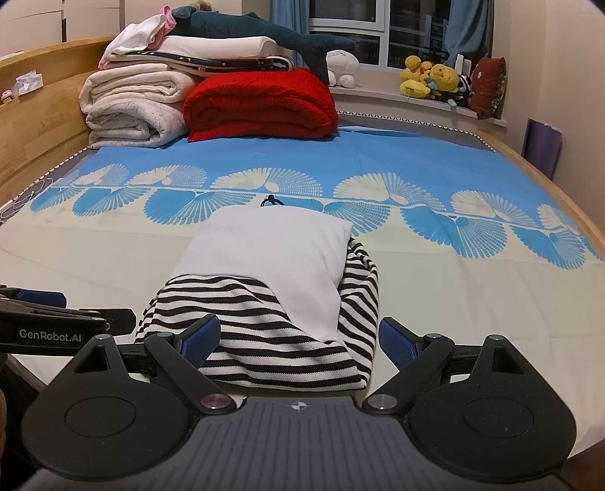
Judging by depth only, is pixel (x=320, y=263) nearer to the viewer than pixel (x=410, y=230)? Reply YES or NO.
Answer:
YES
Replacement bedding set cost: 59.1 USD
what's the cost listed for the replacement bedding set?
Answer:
59.1 USD
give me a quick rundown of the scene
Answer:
A bed with a blue and cream sheet fills most of the view, with a folded white and black-striped garment lying on it in front of the gripper. Folded bedding, including a bright red quilt, is piled at the back left with a dark teal plush on top. Behind the bed there's a window with blue curtains and some soft toys on the sill.
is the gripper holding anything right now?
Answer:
No, the jaws are open with nothing gripped between them.
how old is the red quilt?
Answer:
Can't tell its age from a photo.
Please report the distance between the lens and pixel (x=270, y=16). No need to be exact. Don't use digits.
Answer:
one hundred forty-five centimetres
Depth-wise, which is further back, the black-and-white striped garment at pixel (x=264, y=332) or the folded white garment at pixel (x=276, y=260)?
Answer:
the folded white garment
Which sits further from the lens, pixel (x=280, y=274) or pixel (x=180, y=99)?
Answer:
pixel (x=180, y=99)
